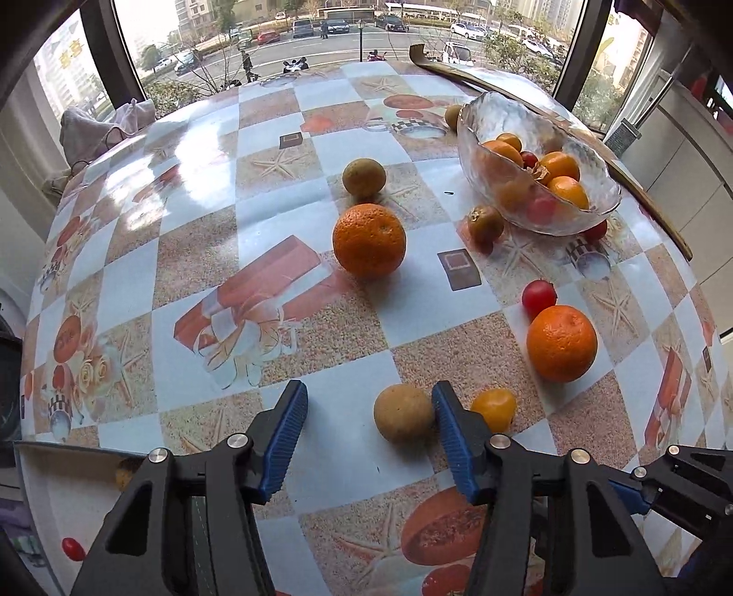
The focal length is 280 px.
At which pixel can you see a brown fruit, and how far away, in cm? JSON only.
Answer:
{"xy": [404, 412], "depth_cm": 10.3}

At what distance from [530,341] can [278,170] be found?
20.0 cm

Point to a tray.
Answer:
(59, 504)

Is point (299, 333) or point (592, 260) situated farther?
point (592, 260)

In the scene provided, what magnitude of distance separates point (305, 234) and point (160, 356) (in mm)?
113

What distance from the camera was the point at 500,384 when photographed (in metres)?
0.13

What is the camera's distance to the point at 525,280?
15.0 cm

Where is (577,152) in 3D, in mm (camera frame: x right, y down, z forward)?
(171, -132, 158)

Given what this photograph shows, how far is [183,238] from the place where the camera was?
161 millimetres

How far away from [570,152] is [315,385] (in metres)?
0.26

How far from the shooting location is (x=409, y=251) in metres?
0.16

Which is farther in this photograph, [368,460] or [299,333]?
[299,333]

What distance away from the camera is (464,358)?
0.432 ft

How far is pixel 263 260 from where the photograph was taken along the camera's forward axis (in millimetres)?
153

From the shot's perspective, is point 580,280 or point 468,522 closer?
point 468,522

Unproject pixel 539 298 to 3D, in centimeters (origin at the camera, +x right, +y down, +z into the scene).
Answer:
(8.9, -0.8, 12.9)

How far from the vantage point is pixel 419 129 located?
0.21 meters

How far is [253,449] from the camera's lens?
73 millimetres

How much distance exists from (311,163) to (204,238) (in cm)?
9.5
